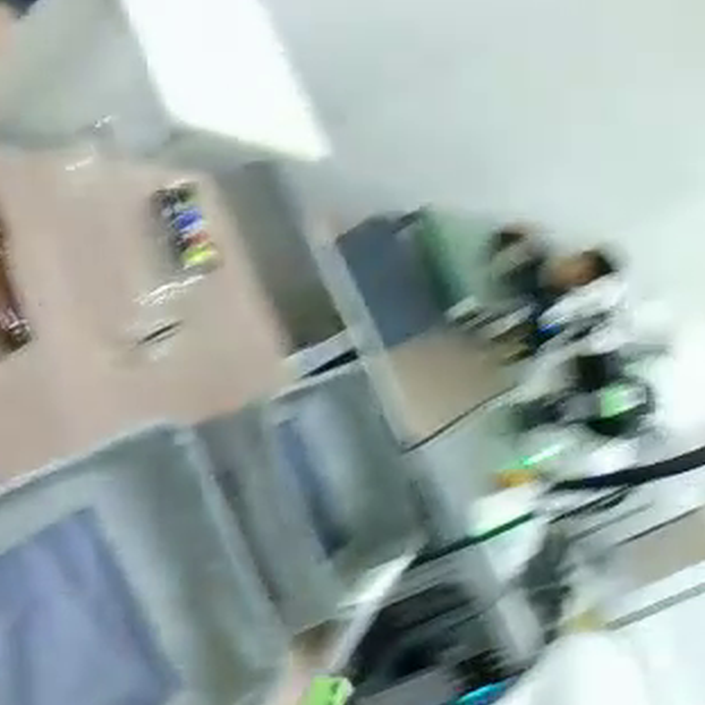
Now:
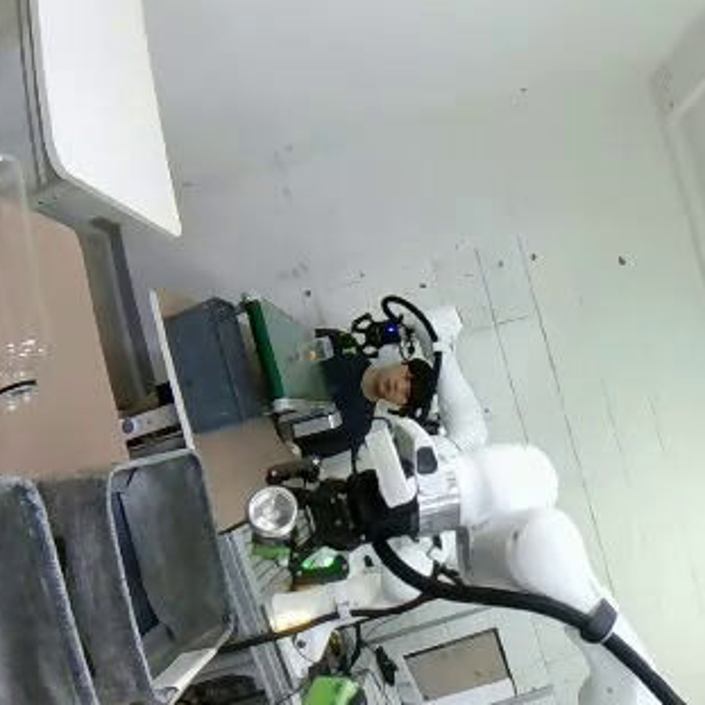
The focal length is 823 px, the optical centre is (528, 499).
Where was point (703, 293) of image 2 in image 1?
out of view
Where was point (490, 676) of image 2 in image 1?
[702, 555]
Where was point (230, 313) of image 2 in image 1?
[396, 227]
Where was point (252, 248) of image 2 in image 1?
[409, 162]
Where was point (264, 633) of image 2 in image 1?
[464, 539]
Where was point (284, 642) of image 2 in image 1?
[488, 545]
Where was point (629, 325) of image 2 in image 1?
out of view
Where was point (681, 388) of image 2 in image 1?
out of view
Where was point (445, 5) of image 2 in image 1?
out of view
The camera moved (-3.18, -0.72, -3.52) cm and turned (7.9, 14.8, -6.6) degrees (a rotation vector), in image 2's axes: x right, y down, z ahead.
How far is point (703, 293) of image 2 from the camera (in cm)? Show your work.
Same point in image 1: out of view, so can't triangulate
Depth ≈ 351.0 cm
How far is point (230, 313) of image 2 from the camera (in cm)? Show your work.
Same point in image 1: (396, 227)
Lens distortion: too large to triangulate
Depth ≈ 184.4 cm
